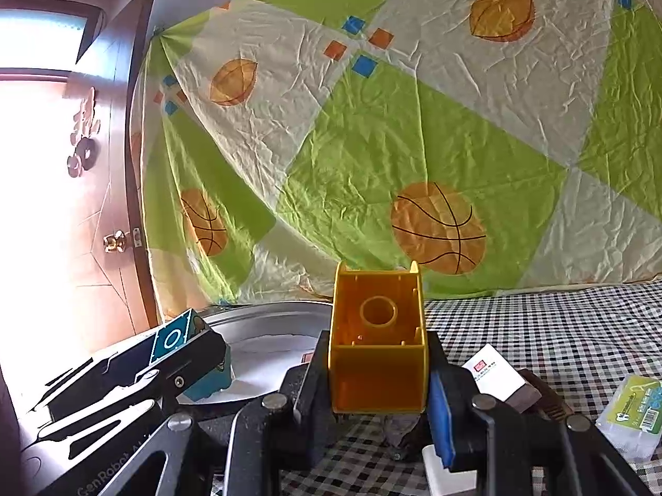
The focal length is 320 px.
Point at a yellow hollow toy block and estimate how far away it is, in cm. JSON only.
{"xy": [377, 347], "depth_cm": 9.5}
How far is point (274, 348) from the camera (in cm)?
40.5
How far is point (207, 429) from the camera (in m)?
0.07
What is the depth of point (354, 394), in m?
0.10
